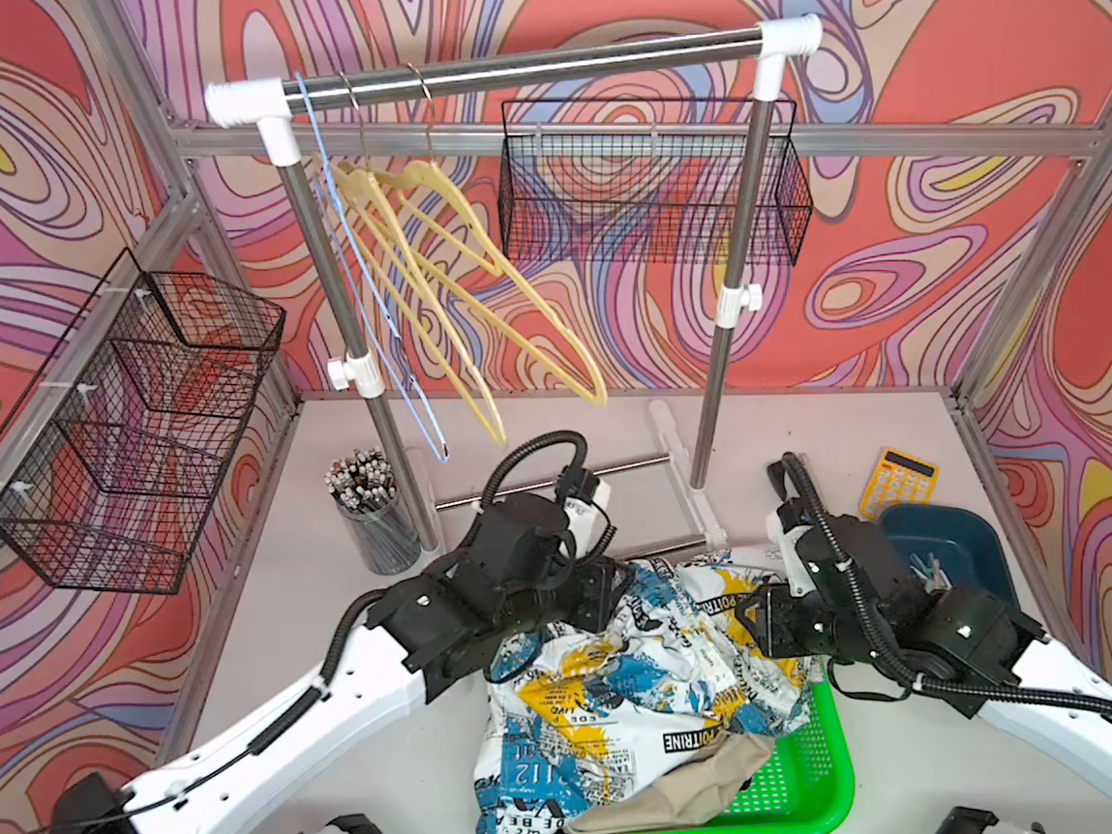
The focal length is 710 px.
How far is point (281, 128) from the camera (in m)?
0.512
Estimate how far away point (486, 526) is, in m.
0.550
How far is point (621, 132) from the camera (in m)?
0.886
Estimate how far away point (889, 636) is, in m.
0.531
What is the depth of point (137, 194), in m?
0.872
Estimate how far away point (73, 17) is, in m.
0.763
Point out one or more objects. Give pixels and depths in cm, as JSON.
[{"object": "yellow calculator", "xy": [896, 478], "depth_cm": 109.1}]
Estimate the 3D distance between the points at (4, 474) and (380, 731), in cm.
44.9
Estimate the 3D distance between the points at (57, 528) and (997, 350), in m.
1.309
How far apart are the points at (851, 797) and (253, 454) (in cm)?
99.6
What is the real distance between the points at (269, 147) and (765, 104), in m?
0.405
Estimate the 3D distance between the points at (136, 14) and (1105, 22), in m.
1.113
